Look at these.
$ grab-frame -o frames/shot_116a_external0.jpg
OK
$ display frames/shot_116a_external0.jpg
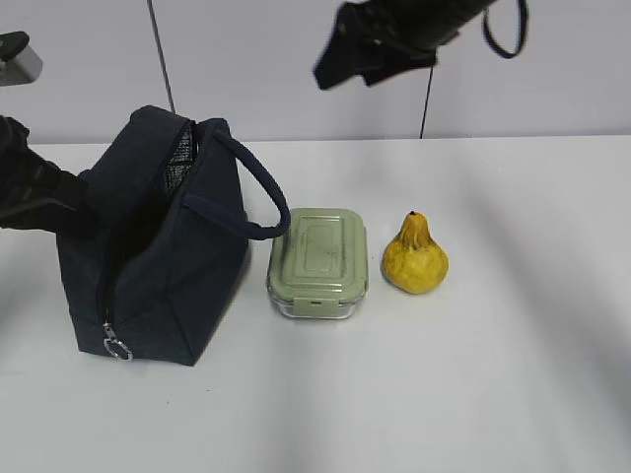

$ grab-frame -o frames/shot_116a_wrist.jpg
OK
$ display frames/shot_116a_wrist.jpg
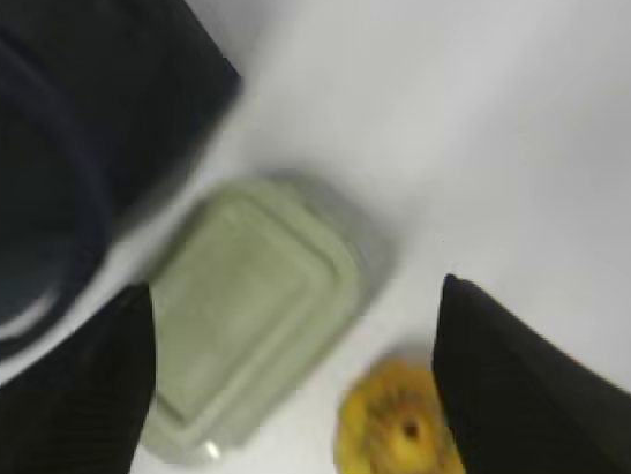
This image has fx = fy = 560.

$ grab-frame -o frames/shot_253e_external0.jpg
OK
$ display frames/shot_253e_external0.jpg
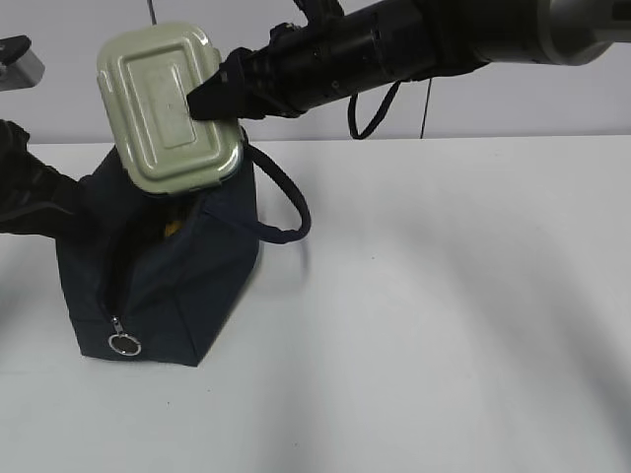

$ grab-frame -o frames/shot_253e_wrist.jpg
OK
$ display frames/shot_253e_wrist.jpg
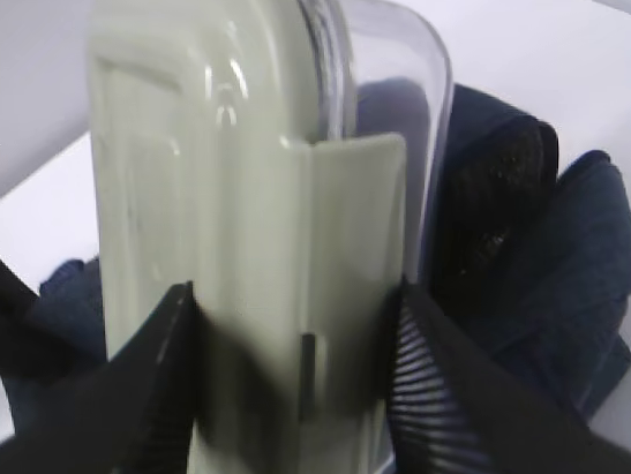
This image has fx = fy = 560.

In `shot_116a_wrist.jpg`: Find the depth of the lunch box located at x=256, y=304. About 30.5 cm from the camera.
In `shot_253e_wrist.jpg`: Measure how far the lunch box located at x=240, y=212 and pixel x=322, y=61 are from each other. Somewhere around 2.9 cm.
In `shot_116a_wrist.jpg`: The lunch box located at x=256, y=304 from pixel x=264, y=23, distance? Close to 24.1 cm.
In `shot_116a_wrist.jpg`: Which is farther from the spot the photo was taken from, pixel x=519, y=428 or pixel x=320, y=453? I think pixel x=320, y=453.
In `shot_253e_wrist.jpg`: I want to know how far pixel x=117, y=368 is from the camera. I'd say 8.5 cm.
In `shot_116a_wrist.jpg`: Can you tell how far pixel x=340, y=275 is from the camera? About 30.1 cm from the camera.
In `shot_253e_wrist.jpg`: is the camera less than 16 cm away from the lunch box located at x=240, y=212 yes
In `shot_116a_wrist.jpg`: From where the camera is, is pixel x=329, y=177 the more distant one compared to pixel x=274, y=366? yes
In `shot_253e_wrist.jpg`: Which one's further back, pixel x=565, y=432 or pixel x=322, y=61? That's pixel x=322, y=61.
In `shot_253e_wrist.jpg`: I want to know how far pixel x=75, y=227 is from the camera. Close to 58.6 cm.
